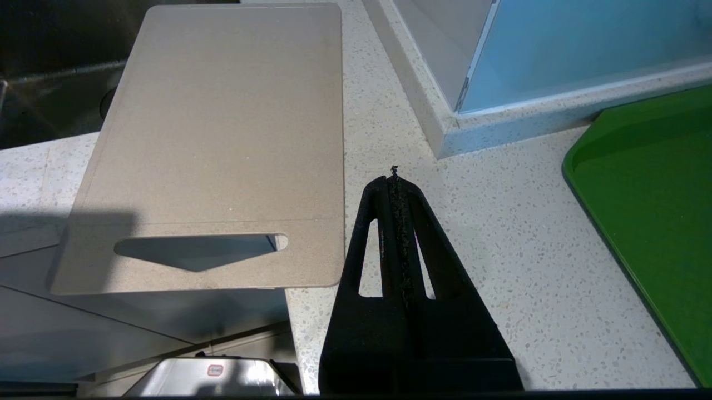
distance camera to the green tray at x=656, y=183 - 13.5 in
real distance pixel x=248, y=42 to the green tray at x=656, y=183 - 18.5 in
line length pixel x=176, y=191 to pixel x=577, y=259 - 14.5 in
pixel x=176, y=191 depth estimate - 13.5 in
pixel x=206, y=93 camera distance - 15.8 in
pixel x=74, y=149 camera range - 14.7 in
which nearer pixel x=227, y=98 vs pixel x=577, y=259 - Pixel x=577, y=259
